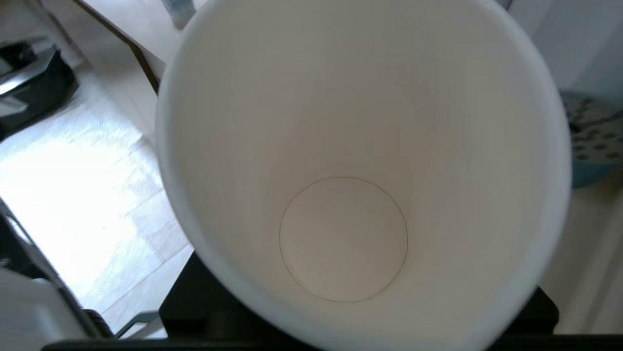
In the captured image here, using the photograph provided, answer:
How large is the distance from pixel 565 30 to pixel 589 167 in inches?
6.49

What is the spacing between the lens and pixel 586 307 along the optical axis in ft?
0.900

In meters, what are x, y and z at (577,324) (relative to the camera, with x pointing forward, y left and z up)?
(0.267, -0.223, -0.127)

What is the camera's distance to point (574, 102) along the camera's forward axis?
39.3cm

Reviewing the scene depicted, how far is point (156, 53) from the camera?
2.004 feet

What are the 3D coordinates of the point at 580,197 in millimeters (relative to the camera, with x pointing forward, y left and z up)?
(367, -311, -27)

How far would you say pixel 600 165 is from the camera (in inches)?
13.33

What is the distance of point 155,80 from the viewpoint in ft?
2.350

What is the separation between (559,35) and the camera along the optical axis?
0.380m

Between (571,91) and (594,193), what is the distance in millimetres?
133

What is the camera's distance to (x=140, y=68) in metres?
0.695

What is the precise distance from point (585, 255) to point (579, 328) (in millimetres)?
92

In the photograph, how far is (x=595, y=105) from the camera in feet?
1.277

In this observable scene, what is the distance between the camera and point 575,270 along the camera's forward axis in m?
0.317

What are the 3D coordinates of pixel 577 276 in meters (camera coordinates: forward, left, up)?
(0.313, -0.262, -0.101)
